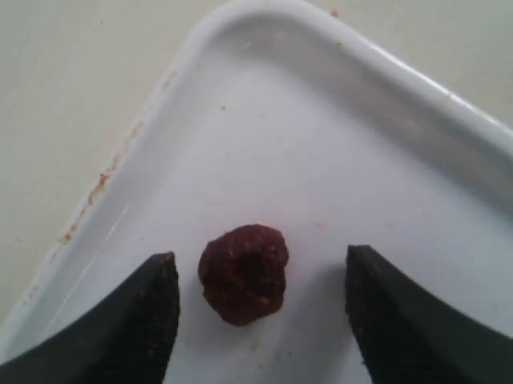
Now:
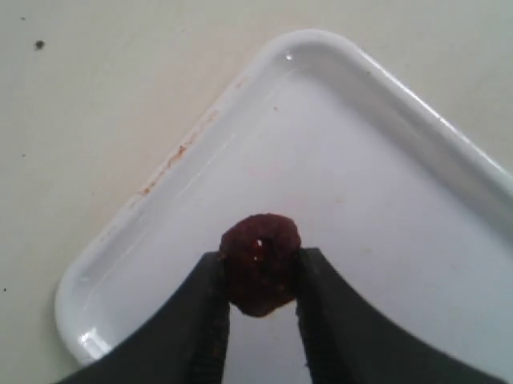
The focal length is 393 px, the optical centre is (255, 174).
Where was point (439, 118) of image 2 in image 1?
[449, 94]
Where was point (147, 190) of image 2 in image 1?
[68, 236]
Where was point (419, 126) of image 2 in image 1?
[420, 109]
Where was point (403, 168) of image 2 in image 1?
[404, 172]
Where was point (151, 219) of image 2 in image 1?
[78, 272]
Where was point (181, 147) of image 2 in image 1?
[102, 176]
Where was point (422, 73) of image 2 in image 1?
[417, 31]
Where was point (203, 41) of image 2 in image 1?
[119, 30]
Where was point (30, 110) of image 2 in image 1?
out of view
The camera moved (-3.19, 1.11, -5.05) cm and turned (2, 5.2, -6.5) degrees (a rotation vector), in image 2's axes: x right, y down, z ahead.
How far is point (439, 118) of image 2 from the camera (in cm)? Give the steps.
In image 1: (449, 94)
Lens distortion: small
Corrected for the turn = (449, 94) rotated by (-2, -5.2, 6.5) degrees = (412, 130)
Shift in x = 412 - 439 = -27 px
Pixels from centre = 412 - 255 = 157 px
Depth = (focal length × move right - pixels from centre × move ahead) / shift = (393 × (-3.19) - 157 × (-5.05)) / (-27) = (-1253.67 - (-792.85)) / (-27) = -460.82 / (-27) = 17.1 cm
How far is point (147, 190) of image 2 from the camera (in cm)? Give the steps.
In image 1: (68, 236)
Lens distortion: small
Corrected for the turn = (68, 236) rotated by (-2, -5.2, 6.5) degrees = (14, 229)
Shift in x = 14 - 147 = -133 px
Pixels from centre = 14 - 255 = -241 px
Depth = (focal length × move right - pixels from centre × move ahead) / shift = (393 × (-3.19) - (-241) × (-5.05)) / (-133) = (-1253.67 - 1217.05) / (-133) = -2470.72 / (-133) = 18.6 cm
